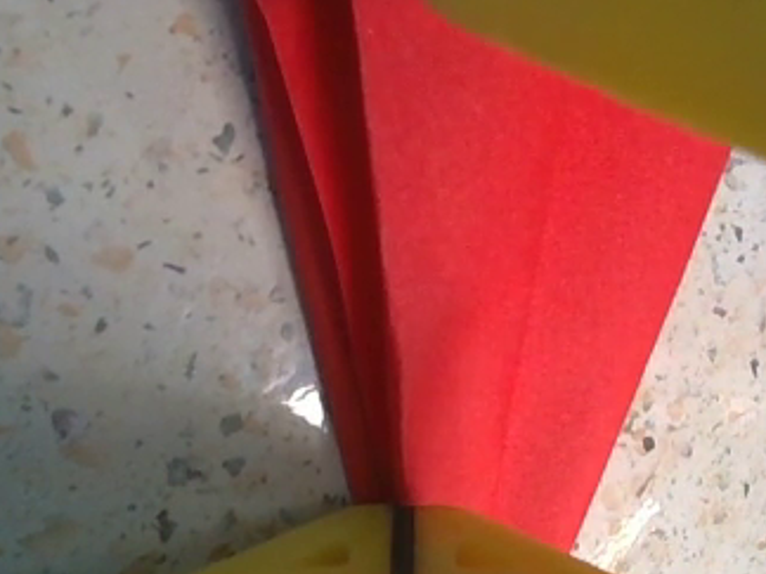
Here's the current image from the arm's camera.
### depth of the red paper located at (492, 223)
Give it in m. Roughly is fine. Number only.
0.09

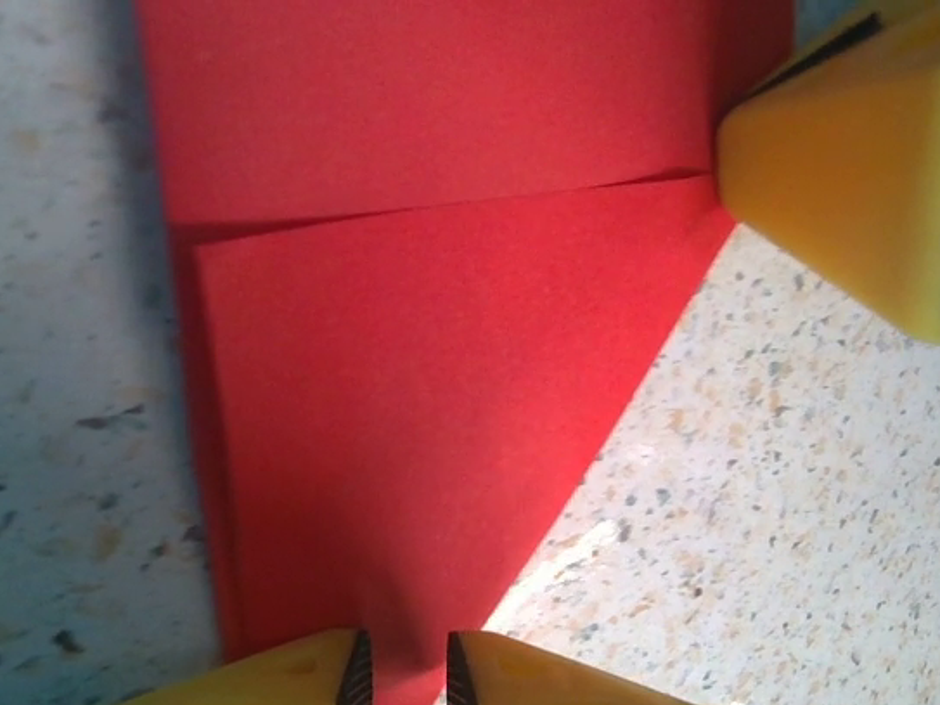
### depth of the red paper located at (303, 108)
Give it in m. Roughly is fine. Number only.
0.07

